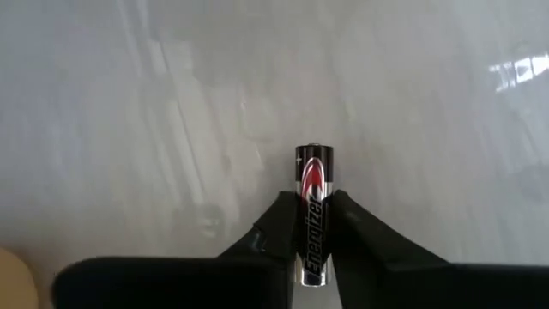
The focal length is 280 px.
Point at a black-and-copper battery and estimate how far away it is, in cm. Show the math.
Position in the image: (313, 154)
Edges: (313, 143), (313, 286)
Size in pixels = 286 - 143 = 143 px
Real size: about 4.8 cm
Depth = focal length * real size / size in pixels = 280 * 4.8 / 143 = 9.4 cm
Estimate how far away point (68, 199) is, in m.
0.110
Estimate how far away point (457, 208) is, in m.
0.104
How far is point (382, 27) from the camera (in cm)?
11.2
